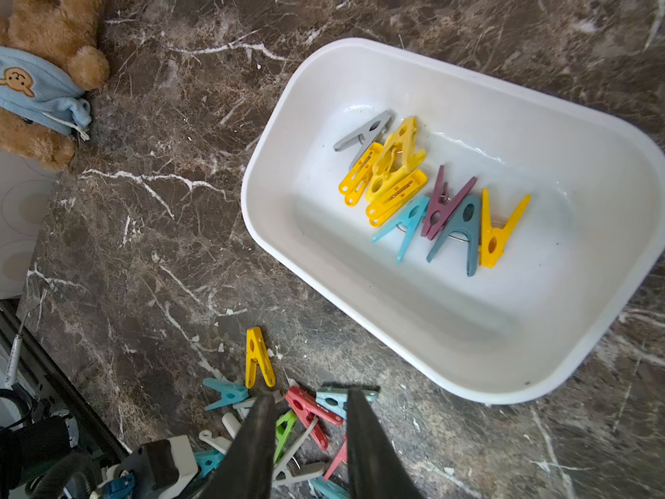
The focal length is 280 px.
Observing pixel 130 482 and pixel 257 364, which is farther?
pixel 257 364

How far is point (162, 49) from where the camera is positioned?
0.371m

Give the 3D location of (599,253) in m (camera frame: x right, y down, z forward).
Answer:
(0.157, 0.002, 0.179)

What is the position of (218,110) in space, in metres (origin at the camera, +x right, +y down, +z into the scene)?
(-0.140, -0.158, 0.330)

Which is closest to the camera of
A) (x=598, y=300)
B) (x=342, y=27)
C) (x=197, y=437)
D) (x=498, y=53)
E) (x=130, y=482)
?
(x=598, y=300)

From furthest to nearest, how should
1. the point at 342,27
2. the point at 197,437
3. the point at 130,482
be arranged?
the point at 197,437 > the point at 342,27 > the point at 130,482

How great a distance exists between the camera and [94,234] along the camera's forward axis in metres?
0.395

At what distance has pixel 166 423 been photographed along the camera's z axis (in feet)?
1.067

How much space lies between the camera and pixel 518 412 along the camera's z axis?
21.6cm

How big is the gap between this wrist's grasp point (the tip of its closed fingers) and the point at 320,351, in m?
0.178

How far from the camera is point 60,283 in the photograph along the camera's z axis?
0.417 metres

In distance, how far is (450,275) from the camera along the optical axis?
0.234 metres

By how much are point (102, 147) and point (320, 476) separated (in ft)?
1.664

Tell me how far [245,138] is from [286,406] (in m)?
0.272

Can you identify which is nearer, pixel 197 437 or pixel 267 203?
pixel 267 203

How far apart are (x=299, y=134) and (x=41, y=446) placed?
1.613ft

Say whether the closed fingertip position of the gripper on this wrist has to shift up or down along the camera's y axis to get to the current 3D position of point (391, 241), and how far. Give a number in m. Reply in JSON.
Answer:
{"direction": "up", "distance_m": 0.057}

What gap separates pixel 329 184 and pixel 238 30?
22.5cm

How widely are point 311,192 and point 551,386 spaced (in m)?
0.218

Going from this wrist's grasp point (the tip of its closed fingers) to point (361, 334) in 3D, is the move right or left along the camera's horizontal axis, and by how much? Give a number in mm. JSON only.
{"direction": "right", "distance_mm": 33}

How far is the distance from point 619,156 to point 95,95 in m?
0.624

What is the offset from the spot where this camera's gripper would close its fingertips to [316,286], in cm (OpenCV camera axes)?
(-0.5, -2.5, 10.6)

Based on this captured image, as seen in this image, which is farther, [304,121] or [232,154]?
[232,154]

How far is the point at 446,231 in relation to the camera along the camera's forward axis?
22.4 cm

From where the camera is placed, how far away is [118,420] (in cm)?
35.4

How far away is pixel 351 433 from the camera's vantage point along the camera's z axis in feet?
0.256

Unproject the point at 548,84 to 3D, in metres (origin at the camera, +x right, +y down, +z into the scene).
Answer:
(0.162, -0.116, 0.224)
